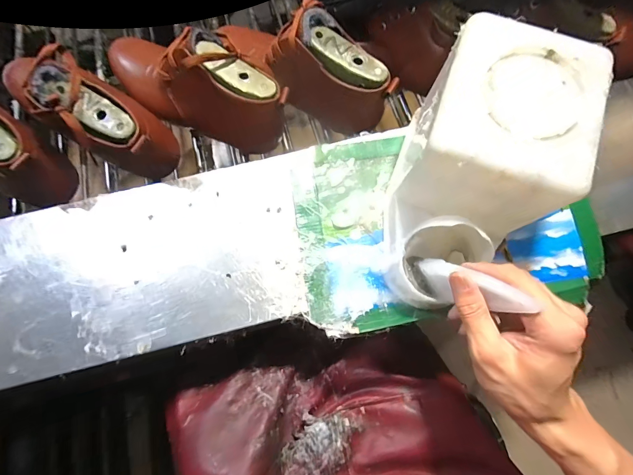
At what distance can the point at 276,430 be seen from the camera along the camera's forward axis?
43.0cm

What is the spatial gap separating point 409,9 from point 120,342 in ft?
1.778

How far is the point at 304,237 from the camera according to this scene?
397 mm

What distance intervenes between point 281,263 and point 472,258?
216 mm

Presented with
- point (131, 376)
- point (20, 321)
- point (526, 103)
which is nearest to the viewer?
point (526, 103)

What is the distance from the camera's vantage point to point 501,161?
25.3cm

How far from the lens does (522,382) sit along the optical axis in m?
0.239

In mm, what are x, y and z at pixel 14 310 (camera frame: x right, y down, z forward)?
(-351, 85, 378)

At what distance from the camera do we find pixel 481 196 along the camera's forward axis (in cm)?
29.2

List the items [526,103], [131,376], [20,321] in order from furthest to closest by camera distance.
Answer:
[131,376] → [20,321] → [526,103]

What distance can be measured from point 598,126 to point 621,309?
3.666 ft

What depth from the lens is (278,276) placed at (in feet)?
1.292

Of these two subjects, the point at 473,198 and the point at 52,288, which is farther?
the point at 52,288

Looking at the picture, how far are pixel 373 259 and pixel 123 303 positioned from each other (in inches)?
11.94

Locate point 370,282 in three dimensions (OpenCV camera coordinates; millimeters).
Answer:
(63, 53, 380)

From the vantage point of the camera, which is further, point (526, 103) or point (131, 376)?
point (131, 376)

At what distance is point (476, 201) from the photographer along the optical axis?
30.4 cm

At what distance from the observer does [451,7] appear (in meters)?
0.415

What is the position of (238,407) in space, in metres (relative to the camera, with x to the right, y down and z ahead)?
(-0.103, 0.224, 0.430)

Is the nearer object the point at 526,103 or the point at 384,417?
the point at 526,103

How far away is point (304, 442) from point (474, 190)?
389 millimetres

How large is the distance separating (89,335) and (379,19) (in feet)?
1.775

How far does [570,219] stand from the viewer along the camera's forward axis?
40.4cm
